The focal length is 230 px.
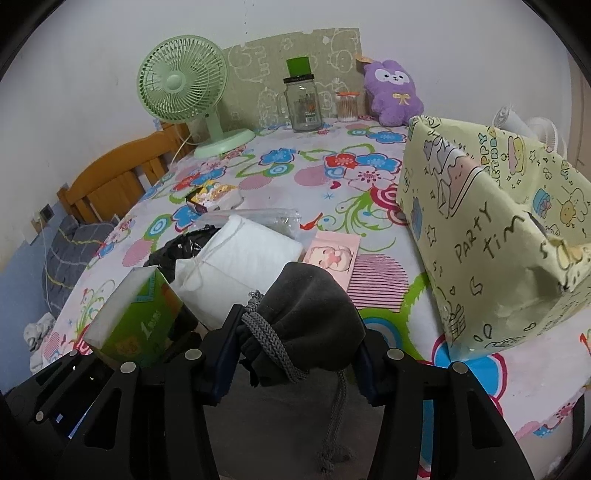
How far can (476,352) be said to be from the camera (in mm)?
81

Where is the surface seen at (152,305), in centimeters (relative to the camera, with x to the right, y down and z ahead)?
(-6.9, 2.6, 9.4)

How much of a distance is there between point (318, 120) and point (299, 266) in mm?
469

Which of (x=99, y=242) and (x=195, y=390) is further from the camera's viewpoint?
(x=99, y=242)

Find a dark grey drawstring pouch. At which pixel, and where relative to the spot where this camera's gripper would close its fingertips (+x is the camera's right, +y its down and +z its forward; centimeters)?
(310, 314), offset (0.6, -1.1, -3.9)

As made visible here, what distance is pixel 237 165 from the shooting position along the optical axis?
39.3cm

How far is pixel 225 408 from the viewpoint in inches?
4.42

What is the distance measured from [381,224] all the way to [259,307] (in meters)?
0.151

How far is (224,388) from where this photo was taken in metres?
0.069

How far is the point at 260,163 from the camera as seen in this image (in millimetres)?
374

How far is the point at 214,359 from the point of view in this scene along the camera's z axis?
0.238 ft

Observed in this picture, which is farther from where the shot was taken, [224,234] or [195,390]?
[224,234]

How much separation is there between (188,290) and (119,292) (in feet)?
0.186

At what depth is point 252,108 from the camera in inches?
22.00

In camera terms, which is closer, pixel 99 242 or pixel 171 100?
pixel 171 100

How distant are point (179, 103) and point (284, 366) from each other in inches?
20.07

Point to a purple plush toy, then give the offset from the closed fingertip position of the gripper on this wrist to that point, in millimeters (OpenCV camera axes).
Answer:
[393, 92], offset (232, -409, 265)

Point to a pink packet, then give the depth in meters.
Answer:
[334, 257], 0.171 meters

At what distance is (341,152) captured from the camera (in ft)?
1.136

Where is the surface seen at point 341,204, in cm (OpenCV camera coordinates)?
(5.0, -5.1, 23.5)
